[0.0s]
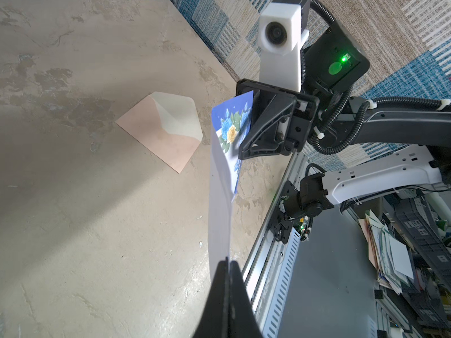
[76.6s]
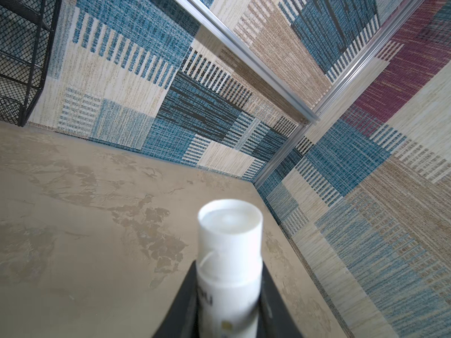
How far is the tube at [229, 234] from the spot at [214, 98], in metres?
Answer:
Around 0.570 m, point to point.
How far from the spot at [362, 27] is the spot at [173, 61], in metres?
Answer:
Somewhere around 0.630 m.
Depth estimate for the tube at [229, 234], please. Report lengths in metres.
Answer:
Around 0.060 m.
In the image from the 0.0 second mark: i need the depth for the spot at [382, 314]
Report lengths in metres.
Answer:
I'd say 0.651 m.
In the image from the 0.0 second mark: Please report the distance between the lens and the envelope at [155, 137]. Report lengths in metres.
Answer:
It's 0.424 m away.
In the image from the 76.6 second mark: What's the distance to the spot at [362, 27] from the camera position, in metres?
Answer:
Around 0.608 m.
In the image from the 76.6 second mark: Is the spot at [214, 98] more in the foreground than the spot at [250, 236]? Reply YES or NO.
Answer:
NO
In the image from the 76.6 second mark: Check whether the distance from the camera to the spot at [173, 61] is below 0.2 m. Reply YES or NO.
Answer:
NO
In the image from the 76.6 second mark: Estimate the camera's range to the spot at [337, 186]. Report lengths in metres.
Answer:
0.688 m or so.
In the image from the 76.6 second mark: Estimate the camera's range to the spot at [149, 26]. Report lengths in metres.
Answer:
About 0.407 m from the camera.
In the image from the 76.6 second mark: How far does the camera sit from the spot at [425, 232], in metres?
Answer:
Roughly 0.506 m.
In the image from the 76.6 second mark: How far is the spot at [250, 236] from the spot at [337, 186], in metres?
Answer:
About 0.744 m apart.
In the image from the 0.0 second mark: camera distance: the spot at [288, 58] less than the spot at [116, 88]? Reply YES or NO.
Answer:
YES
